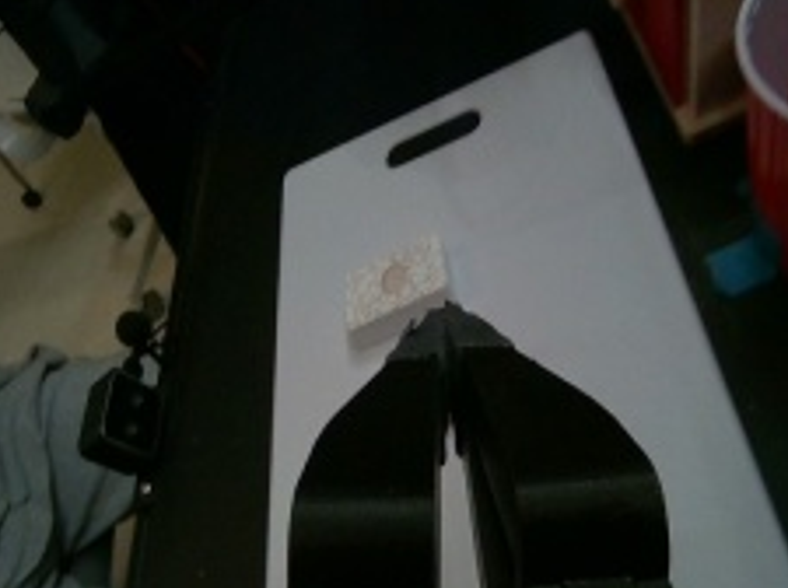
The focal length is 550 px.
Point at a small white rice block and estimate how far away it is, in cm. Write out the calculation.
Location: (383, 295)
Opposite edges: (349, 316), (443, 269)
Apparent size = √((443 - 349)² + (316 - 269)²) = 105 px
Physical size ≈ 7.1 cm
Distance = focal length × physical size / apparent size = 550 × 7.1 / 105 = 37.2 cm
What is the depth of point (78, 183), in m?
2.208
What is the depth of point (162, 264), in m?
1.720
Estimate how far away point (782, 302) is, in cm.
29.6
